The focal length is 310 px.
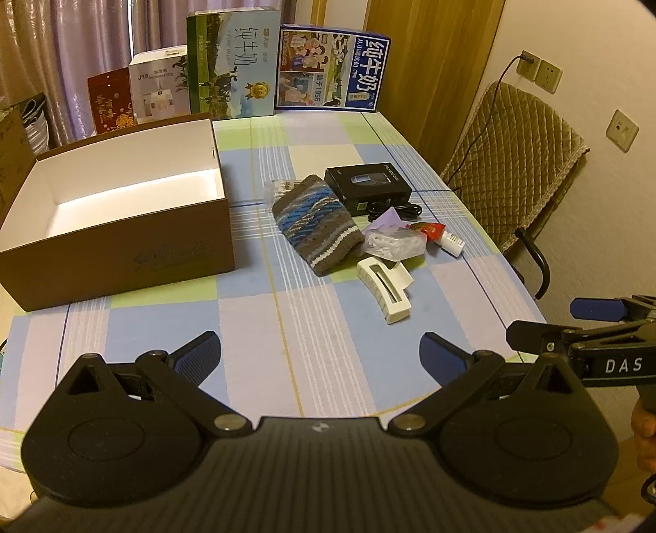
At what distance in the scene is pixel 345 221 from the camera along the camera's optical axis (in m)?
0.386

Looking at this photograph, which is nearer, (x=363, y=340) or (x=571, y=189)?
(x=363, y=340)

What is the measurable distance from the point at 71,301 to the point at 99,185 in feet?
0.781

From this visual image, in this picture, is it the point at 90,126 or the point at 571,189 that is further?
the point at 90,126

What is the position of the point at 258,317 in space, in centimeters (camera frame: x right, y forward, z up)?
(-7.1, 34.2, -6.6)

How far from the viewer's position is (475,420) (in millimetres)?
55

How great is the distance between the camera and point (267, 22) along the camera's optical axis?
1.614 ft

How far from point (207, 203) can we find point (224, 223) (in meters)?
0.036

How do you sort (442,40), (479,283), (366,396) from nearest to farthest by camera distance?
(366,396)
(479,283)
(442,40)

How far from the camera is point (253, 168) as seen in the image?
1.748 feet

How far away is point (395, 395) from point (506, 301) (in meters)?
0.238

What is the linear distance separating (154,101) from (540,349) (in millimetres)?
765

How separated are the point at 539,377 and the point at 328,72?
0.773 meters

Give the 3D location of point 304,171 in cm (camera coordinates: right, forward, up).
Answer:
(-2.8, 54.2, 16.2)

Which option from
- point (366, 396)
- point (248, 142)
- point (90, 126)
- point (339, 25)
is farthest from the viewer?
point (90, 126)

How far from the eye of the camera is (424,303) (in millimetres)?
380

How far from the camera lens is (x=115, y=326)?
0.302 m

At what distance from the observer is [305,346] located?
32.4 centimetres

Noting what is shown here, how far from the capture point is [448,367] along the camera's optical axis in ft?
0.349

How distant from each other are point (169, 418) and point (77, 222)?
0.515 meters

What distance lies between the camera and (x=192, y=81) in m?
0.545

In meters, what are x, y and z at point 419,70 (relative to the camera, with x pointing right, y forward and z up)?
(0.310, 0.790, 0.596)

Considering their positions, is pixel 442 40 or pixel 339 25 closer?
pixel 442 40
